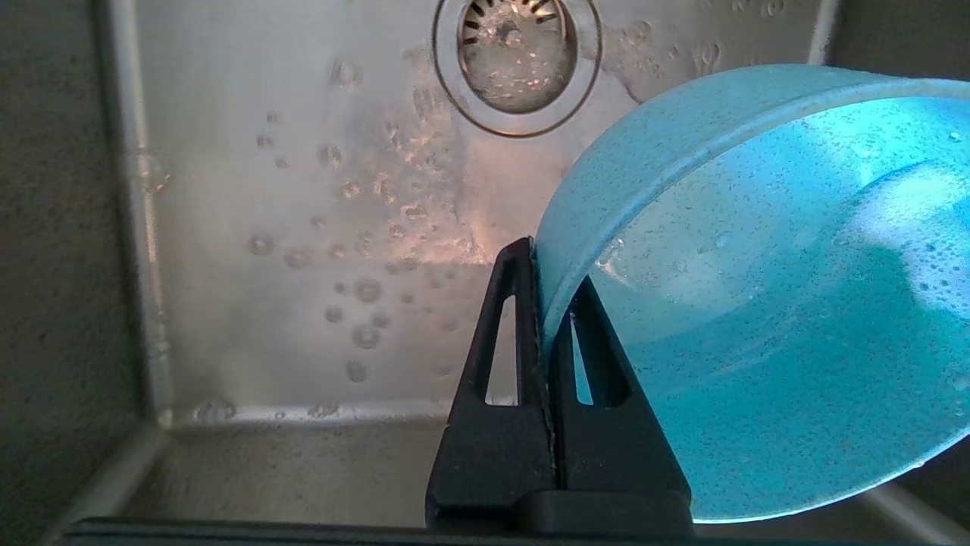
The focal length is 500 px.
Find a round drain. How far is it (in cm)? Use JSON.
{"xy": [517, 46], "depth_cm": 33.4}
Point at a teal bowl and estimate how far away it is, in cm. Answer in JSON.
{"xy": [755, 217], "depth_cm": 16.7}
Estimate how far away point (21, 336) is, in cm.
21.8
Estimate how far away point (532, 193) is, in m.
0.36
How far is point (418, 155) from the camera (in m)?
0.34
